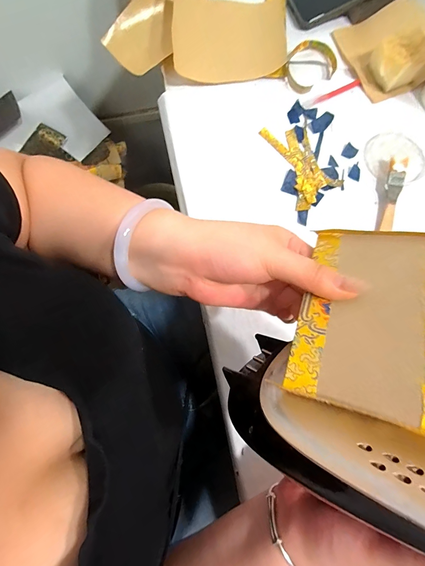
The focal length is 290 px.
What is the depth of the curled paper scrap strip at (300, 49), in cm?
44.4
